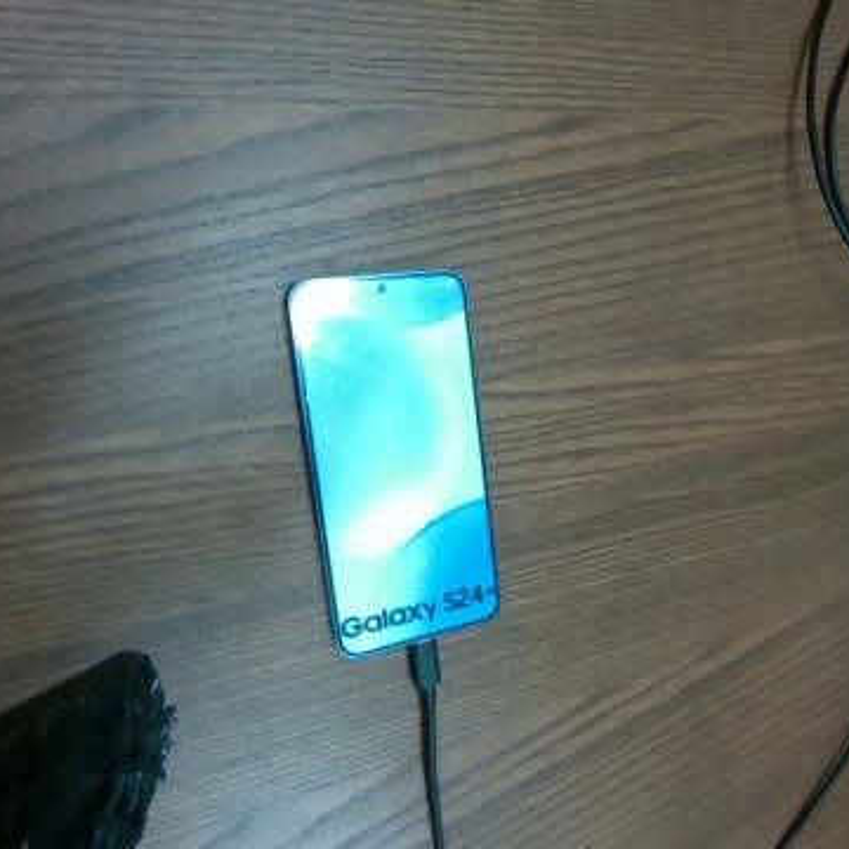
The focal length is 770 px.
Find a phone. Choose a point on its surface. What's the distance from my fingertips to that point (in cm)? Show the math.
Where the fingertips would meet: at (531, 697), depth ≈ 9.5 cm
Phone: at (383, 345), depth ≈ 31.8 cm
Forward = object depth − fingertip depth = 31.8 − 9.5 = 22.3 cm
Right of the fingertips ≈ -6.4 cm
Down from the fingertips ≈ -6.7 cm
Straight-line distance = √(forward² + right² + down²) = √(22.3² + (-6.4)² + (-6.7)²) = 24.1 cm
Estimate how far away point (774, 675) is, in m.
0.451
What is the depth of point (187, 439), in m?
0.294
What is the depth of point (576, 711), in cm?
38.8
